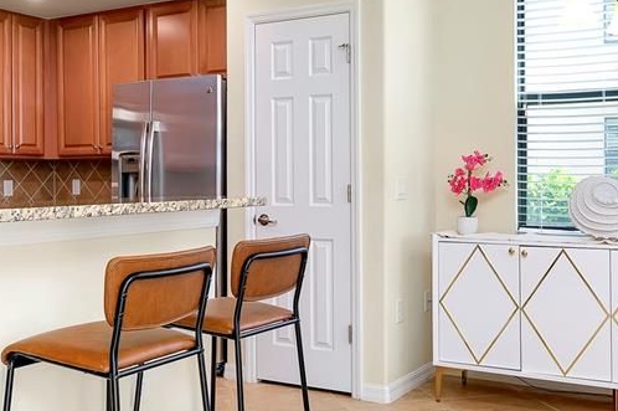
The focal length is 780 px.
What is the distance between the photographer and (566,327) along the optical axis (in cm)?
366

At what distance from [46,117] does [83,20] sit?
74 centimetres

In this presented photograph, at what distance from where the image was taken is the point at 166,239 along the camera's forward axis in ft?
9.16

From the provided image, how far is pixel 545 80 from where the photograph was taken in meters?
4.17

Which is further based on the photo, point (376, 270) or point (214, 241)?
point (376, 270)

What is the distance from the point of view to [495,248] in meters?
3.81

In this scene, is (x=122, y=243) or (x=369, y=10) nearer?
(x=122, y=243)

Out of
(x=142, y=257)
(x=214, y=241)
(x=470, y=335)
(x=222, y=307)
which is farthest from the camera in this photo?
(x=470, y=335)

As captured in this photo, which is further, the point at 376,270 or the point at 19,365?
the point at 376,270

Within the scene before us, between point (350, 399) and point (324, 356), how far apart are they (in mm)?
271

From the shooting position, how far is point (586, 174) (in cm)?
408

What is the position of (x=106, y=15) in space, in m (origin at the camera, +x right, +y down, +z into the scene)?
(-1.39, -1.31, 5.35)

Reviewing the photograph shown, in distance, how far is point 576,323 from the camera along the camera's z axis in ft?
11.9

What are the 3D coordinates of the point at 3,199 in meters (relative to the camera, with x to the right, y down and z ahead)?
(-2.23, -0.05, 5.73)

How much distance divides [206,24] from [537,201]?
231 cm

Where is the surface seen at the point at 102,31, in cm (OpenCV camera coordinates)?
(-142, -120, 538)

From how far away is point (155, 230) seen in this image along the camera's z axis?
9.01 feet

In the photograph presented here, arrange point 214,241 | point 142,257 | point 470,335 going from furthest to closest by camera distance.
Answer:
point 470,335 → point 214,241 → point 142,257

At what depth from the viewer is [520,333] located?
3.77 meters

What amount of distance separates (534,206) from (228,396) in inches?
75.6

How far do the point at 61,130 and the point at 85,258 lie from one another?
11.1 feet

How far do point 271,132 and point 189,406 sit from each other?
1838 mm

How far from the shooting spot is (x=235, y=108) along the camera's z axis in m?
4.40
